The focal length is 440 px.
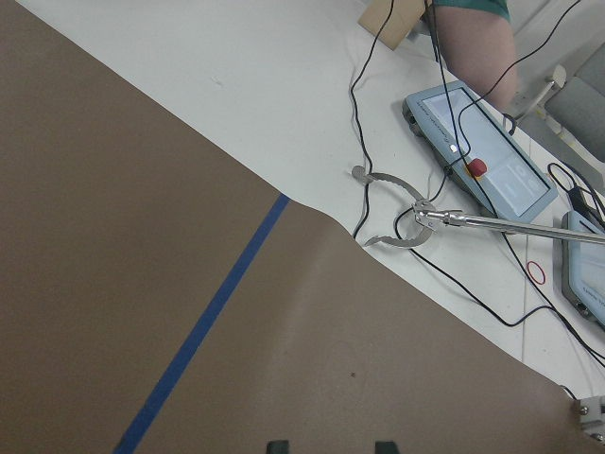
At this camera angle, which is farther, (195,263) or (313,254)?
(313,254)

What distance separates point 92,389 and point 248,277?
131mm

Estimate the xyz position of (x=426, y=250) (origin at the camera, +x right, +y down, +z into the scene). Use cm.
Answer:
(17.8, 3.0, 63.1)

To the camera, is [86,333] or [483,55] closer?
[86,333]

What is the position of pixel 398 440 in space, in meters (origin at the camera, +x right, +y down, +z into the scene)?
(0.073, 0.161, 0.336)

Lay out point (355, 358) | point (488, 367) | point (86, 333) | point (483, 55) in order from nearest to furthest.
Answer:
point (86, 333)
point (355, 358)
point (488, 367)
point (483, 55)

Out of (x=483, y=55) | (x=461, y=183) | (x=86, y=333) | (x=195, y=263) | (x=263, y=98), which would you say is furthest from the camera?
(x=483, y=55)

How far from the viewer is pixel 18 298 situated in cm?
26.4

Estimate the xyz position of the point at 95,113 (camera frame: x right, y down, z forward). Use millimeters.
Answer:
(-167, -94, 355)

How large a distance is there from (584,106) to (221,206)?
6.644 ft

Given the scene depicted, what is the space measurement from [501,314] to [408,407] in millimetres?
349

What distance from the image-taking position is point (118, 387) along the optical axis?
0.870 feet

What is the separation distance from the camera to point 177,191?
354 millimetres

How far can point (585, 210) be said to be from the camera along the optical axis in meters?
0.898

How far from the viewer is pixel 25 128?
0.320 m

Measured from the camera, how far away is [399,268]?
0.585 m

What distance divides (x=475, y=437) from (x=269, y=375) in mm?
193

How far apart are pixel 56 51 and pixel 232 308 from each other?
26.2 centimetres

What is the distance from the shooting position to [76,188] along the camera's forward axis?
0.315m

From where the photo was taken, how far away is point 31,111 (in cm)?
32.9

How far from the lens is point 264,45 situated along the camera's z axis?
0.690 metres

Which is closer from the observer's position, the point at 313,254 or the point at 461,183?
the point at 313,254

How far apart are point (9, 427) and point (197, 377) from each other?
10.4 cm
